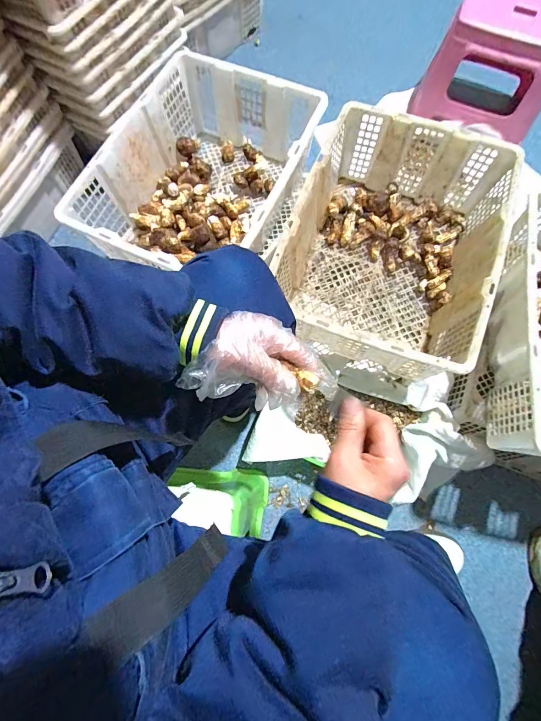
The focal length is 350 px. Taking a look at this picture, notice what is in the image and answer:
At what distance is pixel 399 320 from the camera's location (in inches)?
27.58

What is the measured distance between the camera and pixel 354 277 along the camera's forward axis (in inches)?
28.36

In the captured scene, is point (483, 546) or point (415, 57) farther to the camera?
point (415, 57)

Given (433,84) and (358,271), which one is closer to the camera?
(358,271)

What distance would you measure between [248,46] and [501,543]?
63.26 inches

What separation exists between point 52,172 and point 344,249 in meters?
0.801

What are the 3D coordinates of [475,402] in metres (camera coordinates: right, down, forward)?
(0.383, 0.079, 0.648)

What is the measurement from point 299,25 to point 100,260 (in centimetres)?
145.7

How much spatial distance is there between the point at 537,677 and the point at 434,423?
45.1 cm

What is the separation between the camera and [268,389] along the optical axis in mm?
344

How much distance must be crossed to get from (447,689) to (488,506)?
55.7cm

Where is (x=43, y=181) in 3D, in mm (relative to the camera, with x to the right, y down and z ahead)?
(-604, -478, 925)

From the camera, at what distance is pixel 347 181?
811 millimetres

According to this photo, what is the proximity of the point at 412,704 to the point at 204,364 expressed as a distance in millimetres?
316

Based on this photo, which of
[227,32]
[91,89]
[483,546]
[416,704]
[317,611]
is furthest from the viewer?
[227,32]

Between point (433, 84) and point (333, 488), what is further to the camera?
point (433, 84)

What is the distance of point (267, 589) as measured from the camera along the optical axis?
10.19 inches

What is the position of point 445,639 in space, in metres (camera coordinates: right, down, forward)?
(0.148, 0.235, 0.292)

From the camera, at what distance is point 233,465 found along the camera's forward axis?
78.9 cm

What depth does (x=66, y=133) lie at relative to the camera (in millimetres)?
910

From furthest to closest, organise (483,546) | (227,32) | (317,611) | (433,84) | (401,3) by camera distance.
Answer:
(401,3) → (227,32) → (433,84) → (483,546) → (317,611)

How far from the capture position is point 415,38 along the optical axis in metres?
1.565

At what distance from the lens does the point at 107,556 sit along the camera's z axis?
225mm
